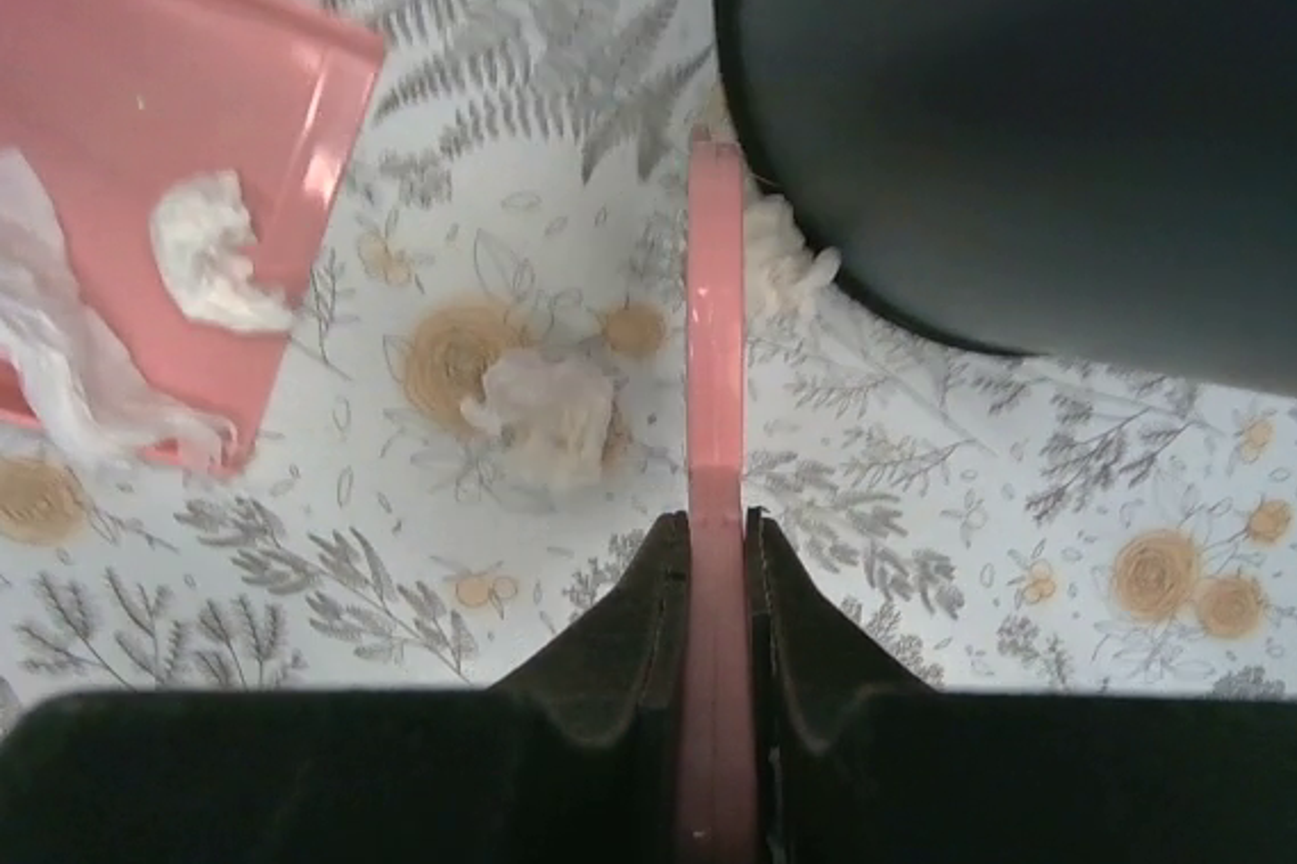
<question>I need to know whether the loose scrap is too wide for fingers that open to 4 inches. Is it?
A) No
B) Yes</question>
<answer>A</answer>
<question>Going from the loose scrap at pixel [545, 406] to the pink brush at pixel [719, 343], what are the camera-frame left/right, up/down and forward/back distances?
A) left by 2.4 inches, then up by 0.3 inches, then back by 6.2 inches
B) right by 2.4 inches, then up by 0.3 inches, then back by 6.2 inches</question>
<answer>B</answer>
